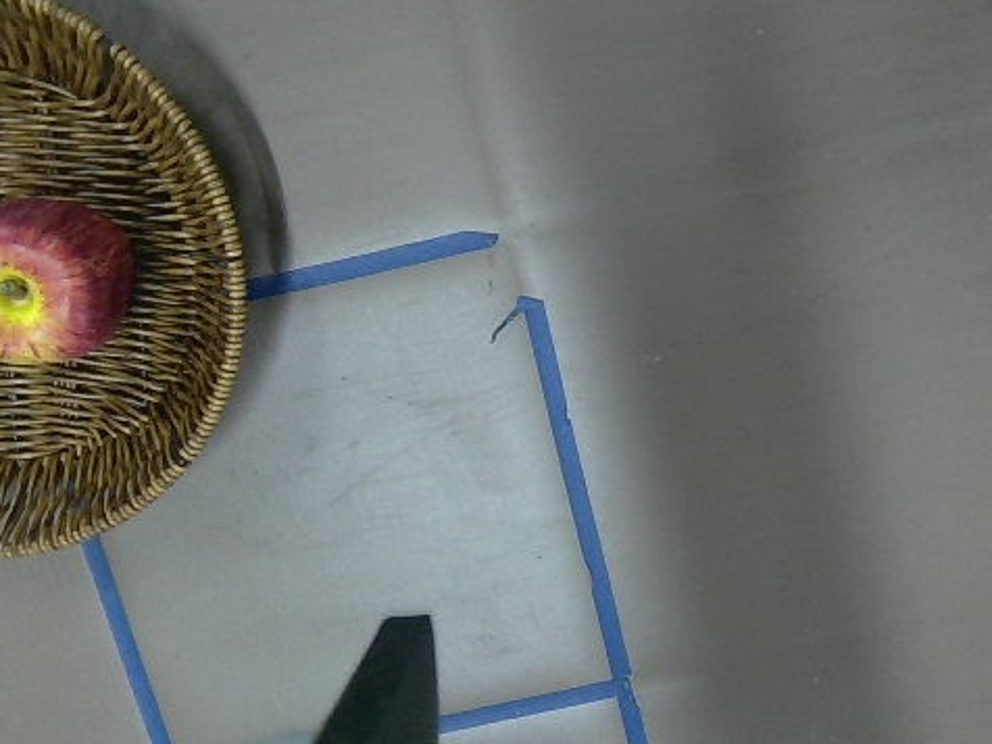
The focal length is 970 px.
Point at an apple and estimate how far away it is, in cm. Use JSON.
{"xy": [44, 263], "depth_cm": 38.2}
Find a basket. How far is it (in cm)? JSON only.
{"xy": [71, 447], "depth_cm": 45.4}
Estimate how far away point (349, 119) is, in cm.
43.1
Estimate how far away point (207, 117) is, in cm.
42.9
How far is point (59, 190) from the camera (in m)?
0.431
